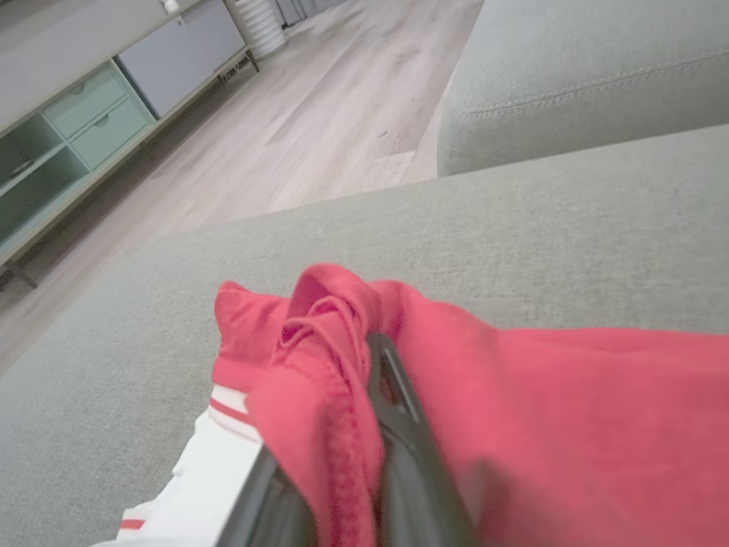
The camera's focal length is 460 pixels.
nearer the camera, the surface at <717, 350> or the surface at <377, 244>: the surface at <717, 350>
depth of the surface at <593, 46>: 45.2 cm
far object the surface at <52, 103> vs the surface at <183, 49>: the surface at <183, 49>
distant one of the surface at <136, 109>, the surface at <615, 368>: the surface at <136, 109>
